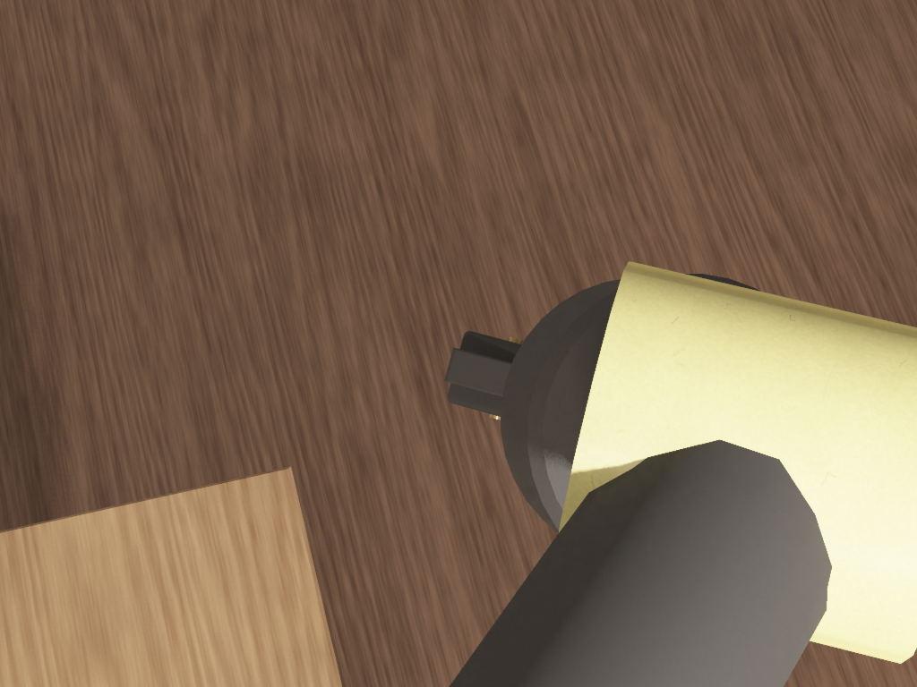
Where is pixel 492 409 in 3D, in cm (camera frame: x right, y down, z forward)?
(1.0, 1.9, 56.9)

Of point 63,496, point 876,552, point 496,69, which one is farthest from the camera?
point 496,69

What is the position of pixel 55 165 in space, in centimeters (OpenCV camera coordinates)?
(-42.5, -18.8, 209.7)

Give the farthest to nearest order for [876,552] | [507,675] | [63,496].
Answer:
[63,496], [876,552], [507,675]

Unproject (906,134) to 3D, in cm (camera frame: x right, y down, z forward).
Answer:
(47.9, -22.4, 212.5)

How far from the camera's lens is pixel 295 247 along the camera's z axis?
2052 millimetres

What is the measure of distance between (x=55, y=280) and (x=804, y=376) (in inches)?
69.26

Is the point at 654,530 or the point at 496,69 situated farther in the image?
the point at 496,69

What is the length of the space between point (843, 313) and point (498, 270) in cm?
168.5

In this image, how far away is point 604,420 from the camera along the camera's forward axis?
336 mm

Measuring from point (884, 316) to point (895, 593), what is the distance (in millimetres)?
1724

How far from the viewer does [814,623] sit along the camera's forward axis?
33.5 centimetres

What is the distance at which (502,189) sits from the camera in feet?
6.849

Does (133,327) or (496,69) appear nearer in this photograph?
(133,327)

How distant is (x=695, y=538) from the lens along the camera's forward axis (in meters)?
0.319

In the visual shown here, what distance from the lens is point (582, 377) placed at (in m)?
0.429

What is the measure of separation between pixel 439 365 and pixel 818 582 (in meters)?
1.659

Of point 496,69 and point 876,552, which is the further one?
point 496,69

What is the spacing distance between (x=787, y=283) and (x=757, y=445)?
1729 millimetres

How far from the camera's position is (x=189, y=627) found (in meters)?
0.956

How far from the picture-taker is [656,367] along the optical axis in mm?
337

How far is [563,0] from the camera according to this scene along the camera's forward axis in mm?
2206

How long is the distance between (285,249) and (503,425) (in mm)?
1581
